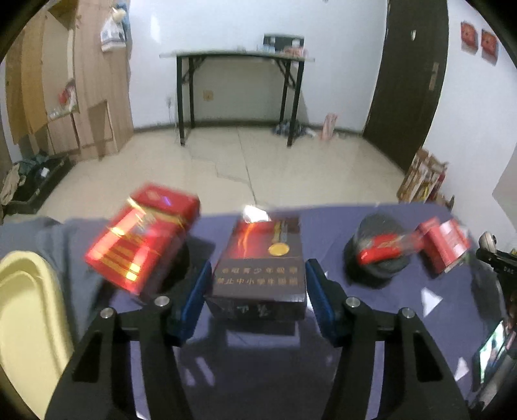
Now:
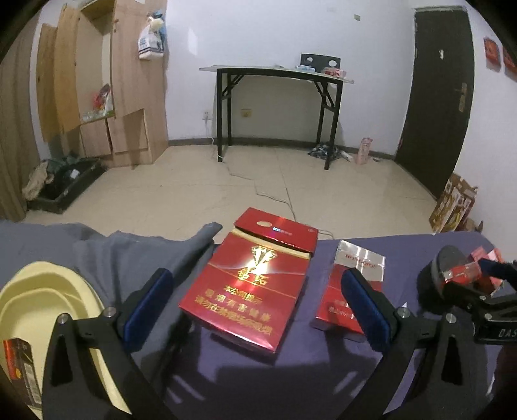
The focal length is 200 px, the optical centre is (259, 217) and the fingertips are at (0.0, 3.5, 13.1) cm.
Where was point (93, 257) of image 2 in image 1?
[50, 241]
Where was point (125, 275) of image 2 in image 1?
[73, 252]
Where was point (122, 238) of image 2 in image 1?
[74, 223]
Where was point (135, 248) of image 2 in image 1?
[82, 230]
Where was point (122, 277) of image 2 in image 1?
[71, 254]
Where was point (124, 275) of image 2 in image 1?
[73, 252]
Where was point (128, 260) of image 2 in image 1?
[76, 240]
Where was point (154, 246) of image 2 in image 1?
[96, 226]
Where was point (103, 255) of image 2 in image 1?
[57, 238]
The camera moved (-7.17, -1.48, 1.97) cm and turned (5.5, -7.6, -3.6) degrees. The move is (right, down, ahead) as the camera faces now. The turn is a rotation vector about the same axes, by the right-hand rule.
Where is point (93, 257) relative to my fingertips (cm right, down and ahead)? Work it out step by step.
Match in image 1: (50, 241)
Lens distortion: too large to triangulate
Depth ≈ 17.0 cm
Right of the camera ≈ -19.5 cm
Down from the camera ≈ 4.8 cm
Offset = (right, down, depth) - fingertips = (-19.5, 4.8, 17.0) - (0.0, 3.5, 13.1) = (-19.5, 1.3, 3.9) cm
If I closed now, would that point be between the fingertips? no
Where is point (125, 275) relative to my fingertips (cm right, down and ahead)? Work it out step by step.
Match in image 1: (73, 252)
Lens distortion: too large to triangulate
Depth ≈ 16.7 cm
Right of the camera ≈ -13.9 cm
Down from the camera ≈ 6.1 cm
Offset = (right, down, depth) - fingertips = (-13.9, 6.1, 16.7) - (0.0, 3.5, 13.1) = (-13.9, 2.6, 3.6) cm
If I closed now, would that point be between the fingertips? no
